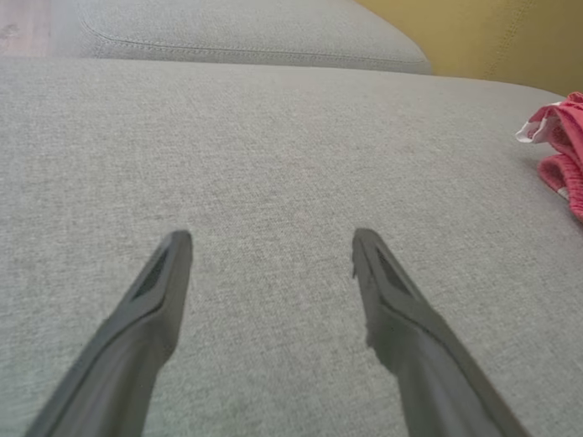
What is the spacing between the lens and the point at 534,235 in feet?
0.729

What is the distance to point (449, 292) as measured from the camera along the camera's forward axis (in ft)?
0.569

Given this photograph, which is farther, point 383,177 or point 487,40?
point 487,40

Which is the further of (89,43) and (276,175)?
(89,43)

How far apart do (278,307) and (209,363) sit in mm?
32

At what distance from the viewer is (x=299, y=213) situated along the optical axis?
186 millimetres

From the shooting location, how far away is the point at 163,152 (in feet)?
0.653

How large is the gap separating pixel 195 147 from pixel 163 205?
0.162 ft

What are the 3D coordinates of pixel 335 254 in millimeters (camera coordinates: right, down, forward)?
(18, 15, 172)

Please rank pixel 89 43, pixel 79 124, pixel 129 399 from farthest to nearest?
pixel 89 43
pixel 79 124
pixel 129 399

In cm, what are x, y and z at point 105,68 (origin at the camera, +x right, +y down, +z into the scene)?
(-13.0, -10.5, 27.7)

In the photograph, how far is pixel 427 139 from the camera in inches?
10.99

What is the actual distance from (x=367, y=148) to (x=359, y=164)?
0.072 ft

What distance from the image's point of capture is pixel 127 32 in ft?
1.492

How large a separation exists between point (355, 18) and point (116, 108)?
0.546 meters

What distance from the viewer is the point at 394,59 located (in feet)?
2.039

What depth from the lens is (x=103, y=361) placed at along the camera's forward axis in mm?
66

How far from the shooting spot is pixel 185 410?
0.114m

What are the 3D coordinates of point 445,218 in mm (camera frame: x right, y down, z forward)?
(78, 0, 212)

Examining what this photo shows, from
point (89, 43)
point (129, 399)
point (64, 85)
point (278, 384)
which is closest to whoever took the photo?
point (129, 399)

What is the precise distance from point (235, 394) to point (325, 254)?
0.228ft

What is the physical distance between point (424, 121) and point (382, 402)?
228mm

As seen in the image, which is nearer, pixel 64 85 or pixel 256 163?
pixel 256 163
